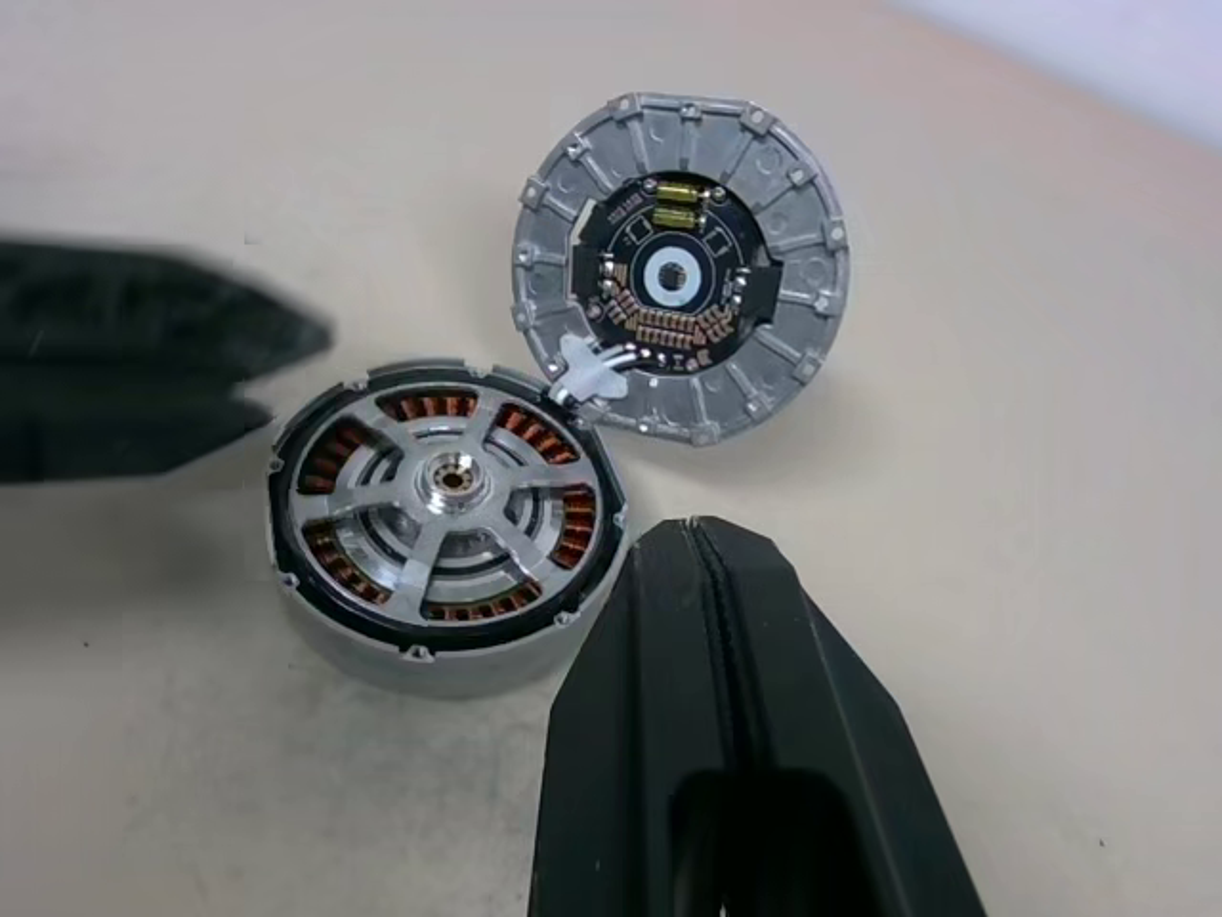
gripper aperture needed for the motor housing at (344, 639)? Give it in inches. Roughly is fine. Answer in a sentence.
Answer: The width of the motor housing at (344, 639) is 3 inches.
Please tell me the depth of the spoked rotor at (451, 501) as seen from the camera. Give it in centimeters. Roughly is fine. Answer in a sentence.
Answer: Looking through the camera, the spoked rotor at (451, 501) is about 19 centimeters away.
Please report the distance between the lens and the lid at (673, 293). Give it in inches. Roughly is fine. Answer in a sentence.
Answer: Measured from the camera, the lid at (673, 293) is 8 inches away.
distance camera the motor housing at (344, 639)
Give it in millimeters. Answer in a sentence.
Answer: Along the camera's viewing axis, the motor housing at (344, 639) is 174 millimeters out.
